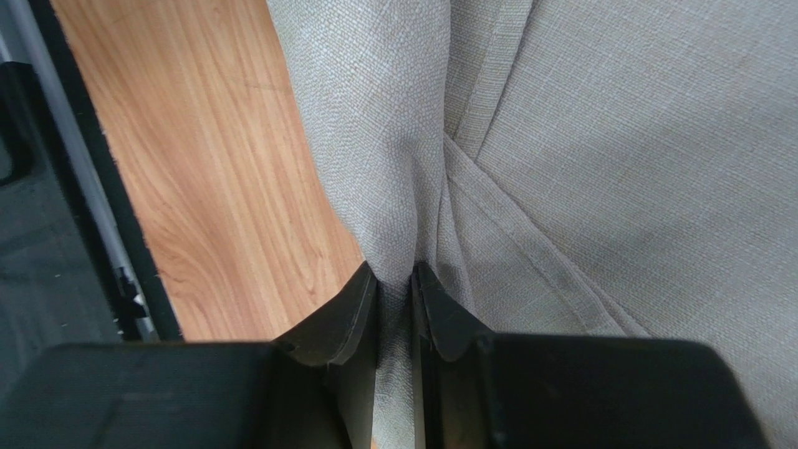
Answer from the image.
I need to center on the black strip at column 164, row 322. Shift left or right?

Left

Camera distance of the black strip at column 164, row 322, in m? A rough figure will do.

0.23m

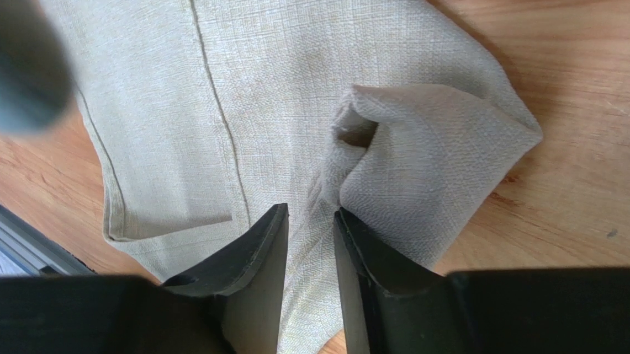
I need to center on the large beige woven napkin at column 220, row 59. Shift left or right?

Left

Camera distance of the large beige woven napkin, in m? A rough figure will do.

0.17m

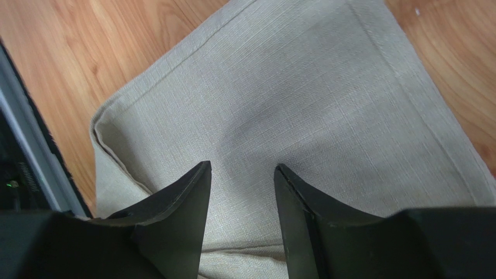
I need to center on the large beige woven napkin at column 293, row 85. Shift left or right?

Right

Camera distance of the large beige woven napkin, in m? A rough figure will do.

0.14m

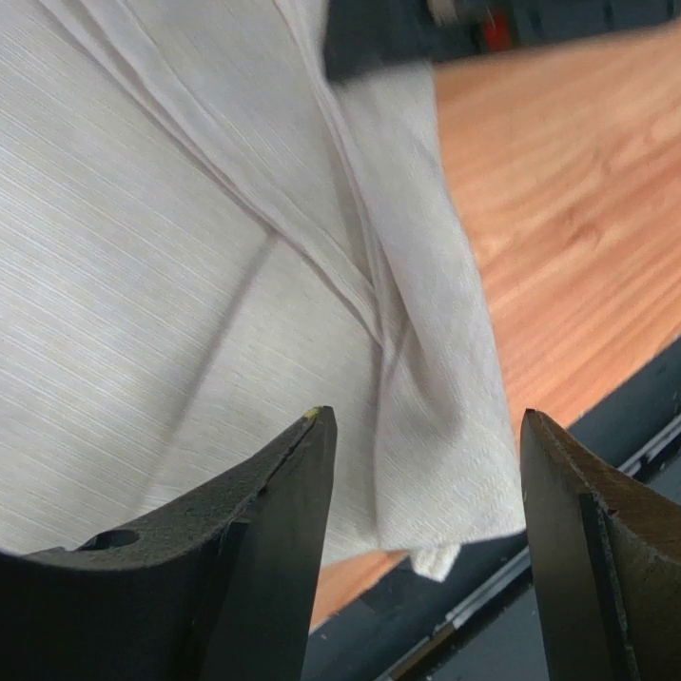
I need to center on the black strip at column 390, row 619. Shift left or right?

Left

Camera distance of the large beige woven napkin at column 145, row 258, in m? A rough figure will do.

0.18m

